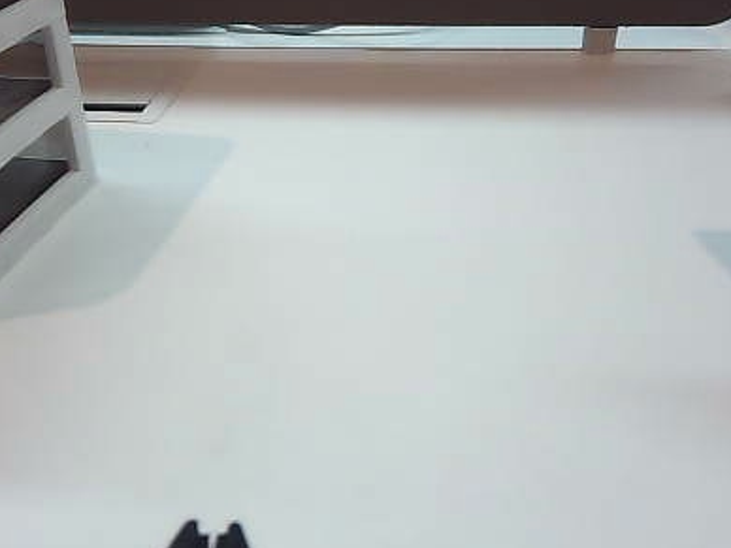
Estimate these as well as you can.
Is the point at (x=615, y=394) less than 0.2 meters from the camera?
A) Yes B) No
B
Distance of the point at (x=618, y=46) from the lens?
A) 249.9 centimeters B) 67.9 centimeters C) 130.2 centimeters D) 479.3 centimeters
B
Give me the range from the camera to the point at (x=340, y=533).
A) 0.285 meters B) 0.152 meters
A
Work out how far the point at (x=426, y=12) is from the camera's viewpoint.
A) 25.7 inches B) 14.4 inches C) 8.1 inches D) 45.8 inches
A
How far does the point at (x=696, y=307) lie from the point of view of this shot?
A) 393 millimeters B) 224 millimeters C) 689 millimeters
A
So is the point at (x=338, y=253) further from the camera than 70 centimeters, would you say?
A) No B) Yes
A
